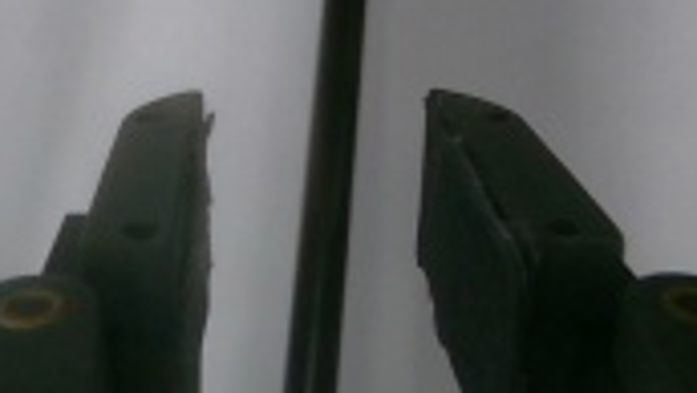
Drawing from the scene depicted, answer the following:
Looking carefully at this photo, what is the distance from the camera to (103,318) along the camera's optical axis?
72 mm

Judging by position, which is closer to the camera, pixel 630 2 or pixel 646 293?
pixel 646 293

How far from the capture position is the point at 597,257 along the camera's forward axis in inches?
3.07

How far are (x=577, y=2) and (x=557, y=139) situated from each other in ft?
0.114

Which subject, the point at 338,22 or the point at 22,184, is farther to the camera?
the point at 22,184

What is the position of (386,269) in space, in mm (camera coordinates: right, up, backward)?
(7, -15, -188)

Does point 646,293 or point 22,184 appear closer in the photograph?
point 646,293

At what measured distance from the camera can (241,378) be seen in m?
0.177

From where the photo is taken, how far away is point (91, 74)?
0.595 feet

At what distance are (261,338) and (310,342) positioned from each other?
0.076 meters

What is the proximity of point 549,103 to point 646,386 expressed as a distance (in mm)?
139

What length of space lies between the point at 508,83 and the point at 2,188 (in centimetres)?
11.3

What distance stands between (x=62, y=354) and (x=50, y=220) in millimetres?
117

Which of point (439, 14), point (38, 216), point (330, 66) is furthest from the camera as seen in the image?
point (439, 14)

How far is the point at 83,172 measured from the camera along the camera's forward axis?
0.177 metres

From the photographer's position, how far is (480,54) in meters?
0.202

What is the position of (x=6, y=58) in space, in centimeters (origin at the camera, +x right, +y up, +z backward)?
(-7.3, 2.9, -17.8)

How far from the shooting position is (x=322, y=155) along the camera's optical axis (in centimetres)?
11.1

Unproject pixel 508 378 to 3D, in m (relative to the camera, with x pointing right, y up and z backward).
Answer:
(0.014, -0.016, -0.082)

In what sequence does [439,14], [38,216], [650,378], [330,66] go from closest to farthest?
[650,378], [330,66], [38,216], [439,14]

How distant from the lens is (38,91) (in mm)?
178

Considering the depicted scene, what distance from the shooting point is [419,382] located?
185 millimetres
